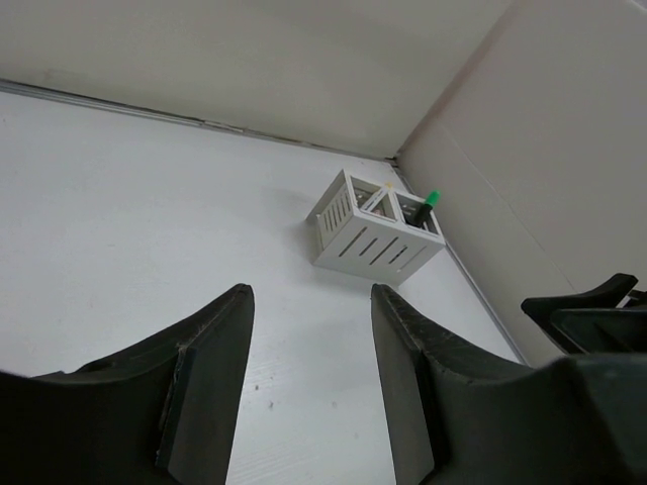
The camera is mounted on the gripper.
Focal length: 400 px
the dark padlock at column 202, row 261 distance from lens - not in the image
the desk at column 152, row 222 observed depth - 21.3 inches
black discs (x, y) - not in view
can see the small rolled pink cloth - false
